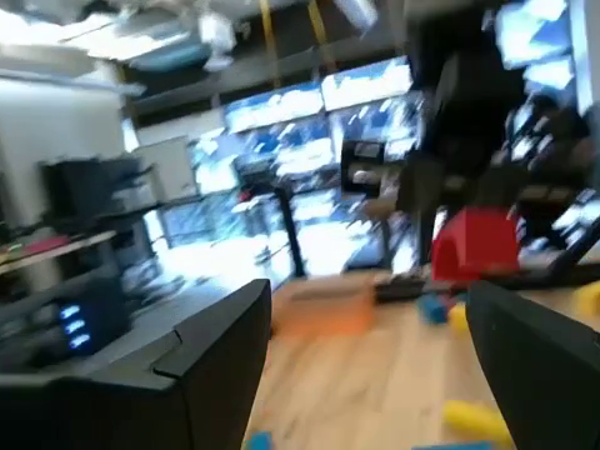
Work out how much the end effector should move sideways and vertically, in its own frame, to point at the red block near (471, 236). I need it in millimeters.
81 millimeters to the right; 42 millimeters down
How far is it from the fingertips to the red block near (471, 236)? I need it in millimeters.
~182 millimeters
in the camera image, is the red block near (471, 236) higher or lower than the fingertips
higher
